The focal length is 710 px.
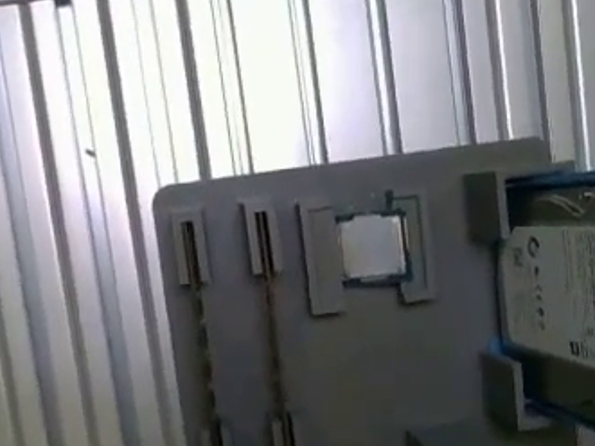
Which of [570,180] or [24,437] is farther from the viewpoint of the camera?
[24,437]

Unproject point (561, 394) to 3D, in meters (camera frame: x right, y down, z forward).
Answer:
(0.117, 0.078, 0.331)

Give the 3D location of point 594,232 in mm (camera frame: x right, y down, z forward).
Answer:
(114, 5, 296)

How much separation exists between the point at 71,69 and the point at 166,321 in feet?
0.452

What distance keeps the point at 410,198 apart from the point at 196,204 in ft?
0.351

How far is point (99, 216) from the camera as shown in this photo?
1.181ft

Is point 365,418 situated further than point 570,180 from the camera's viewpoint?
Yes

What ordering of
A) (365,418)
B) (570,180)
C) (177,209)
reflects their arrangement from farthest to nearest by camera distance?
(365,418), (177,209), (570,180)

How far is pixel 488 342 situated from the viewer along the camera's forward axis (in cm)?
38.4

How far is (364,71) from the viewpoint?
14.97 inches

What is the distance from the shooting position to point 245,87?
0.371m

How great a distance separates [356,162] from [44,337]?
186 millimetres

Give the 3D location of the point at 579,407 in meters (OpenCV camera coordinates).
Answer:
(0.121, 0.080, 0.320)

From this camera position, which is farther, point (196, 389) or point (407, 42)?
point (407, 42)

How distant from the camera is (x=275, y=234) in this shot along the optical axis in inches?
13.58

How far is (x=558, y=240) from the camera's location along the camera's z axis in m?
0.321

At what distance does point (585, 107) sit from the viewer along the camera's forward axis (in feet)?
1.309

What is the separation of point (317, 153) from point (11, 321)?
0.181 m

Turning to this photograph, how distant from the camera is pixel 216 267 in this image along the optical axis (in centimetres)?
36.1

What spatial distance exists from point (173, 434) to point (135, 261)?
9.5cm

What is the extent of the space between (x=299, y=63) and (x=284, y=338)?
0.141 m

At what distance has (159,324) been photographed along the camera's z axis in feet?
1.196

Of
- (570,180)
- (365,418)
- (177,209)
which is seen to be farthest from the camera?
(365,418)
